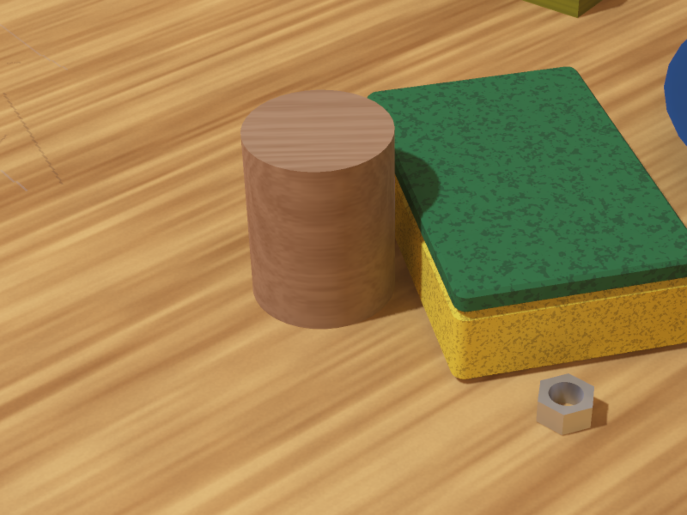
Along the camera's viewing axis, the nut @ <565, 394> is 0.35 m out.
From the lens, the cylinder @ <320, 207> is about 0.35 m away.
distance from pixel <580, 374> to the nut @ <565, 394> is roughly 0.01 m
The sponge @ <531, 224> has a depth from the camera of 0.36 m.
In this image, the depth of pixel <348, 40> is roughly 0.50 m.
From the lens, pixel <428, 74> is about 0.48 m away.
